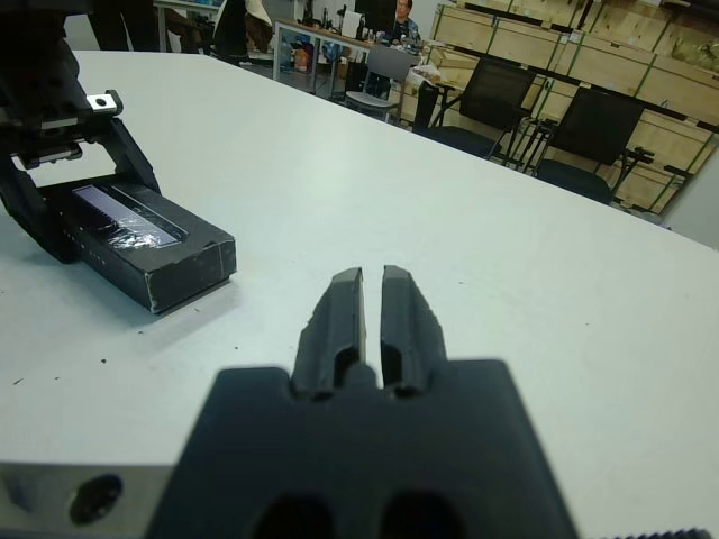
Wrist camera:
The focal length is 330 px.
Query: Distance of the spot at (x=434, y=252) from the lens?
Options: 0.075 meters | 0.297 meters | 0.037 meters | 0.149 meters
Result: 0.297 meters
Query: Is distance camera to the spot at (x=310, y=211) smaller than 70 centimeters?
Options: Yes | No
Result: Yes
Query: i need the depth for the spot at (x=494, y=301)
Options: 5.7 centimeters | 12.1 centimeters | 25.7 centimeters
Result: 25.7 centimeters
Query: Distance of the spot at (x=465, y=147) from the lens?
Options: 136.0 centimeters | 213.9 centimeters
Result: 213.9 centimeters
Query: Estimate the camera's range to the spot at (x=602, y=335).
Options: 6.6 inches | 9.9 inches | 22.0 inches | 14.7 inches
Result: 9.9 inches
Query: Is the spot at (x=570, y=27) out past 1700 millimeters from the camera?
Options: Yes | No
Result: Yes
